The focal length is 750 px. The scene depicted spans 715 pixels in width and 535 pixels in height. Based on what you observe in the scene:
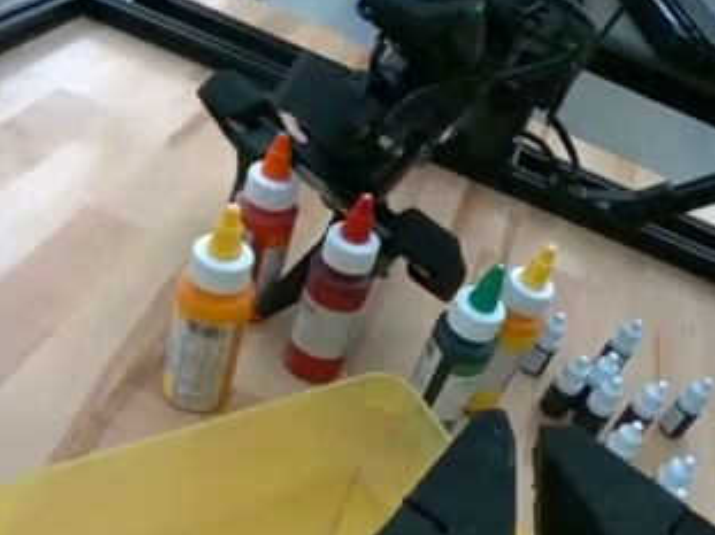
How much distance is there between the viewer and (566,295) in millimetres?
567

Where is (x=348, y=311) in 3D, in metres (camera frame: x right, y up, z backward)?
(-0.004, -0.023, -0.398)

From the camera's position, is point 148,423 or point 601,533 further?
point 148,423

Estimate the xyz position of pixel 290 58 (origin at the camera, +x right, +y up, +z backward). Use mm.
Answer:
(-58, 190, -708)

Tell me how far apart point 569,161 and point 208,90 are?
35.8 centimetres

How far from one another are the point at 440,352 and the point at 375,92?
146 millimetres

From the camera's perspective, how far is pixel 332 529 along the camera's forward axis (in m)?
0.360

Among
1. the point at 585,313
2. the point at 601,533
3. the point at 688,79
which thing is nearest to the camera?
the point at 601,533

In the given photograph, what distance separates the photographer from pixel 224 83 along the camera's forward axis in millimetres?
458

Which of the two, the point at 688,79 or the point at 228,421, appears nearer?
the point at 228,421

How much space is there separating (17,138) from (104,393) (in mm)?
226

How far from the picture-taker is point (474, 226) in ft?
1.984

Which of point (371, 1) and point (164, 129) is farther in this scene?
point (164, 129)

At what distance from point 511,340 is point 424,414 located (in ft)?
0.278

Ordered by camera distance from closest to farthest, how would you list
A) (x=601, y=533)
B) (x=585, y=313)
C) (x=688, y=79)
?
(x=601, y=533) < (x=585, y=313) < (x=688, y=79)

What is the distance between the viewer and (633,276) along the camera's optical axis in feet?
2.019

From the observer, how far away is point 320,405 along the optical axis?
35.0 cm

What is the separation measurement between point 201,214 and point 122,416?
0.177m

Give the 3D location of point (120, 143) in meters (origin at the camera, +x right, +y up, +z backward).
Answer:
(-0.164, 0.086, -0.559)

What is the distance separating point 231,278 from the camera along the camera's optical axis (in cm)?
34.5

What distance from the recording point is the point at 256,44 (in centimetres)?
70.6

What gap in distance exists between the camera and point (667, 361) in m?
0.536

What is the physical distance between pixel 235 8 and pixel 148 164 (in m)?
0.292
